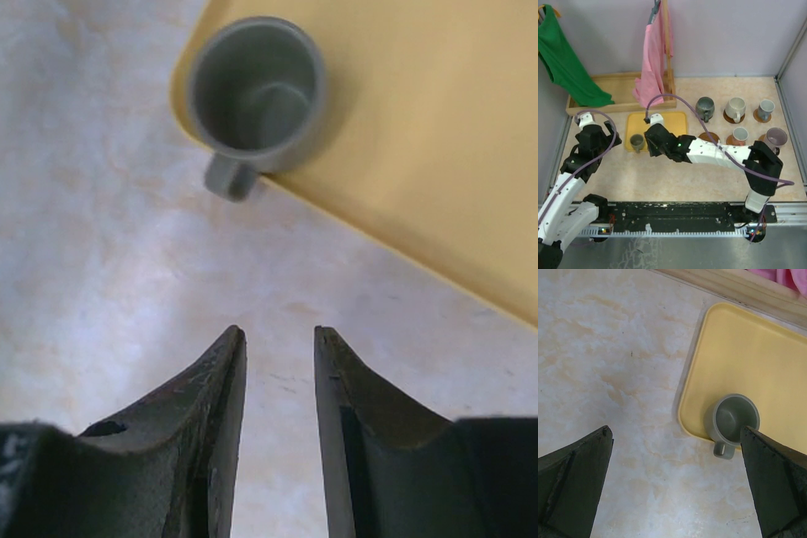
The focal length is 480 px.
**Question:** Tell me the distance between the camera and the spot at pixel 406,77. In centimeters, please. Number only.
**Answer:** 25.5

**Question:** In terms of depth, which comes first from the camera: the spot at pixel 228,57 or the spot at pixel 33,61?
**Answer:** spot at pixel 228,57

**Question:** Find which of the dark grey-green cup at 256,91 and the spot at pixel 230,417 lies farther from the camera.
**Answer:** dark grey-green cup at 256,91

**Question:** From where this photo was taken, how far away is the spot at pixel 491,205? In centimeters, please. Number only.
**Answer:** 24.3

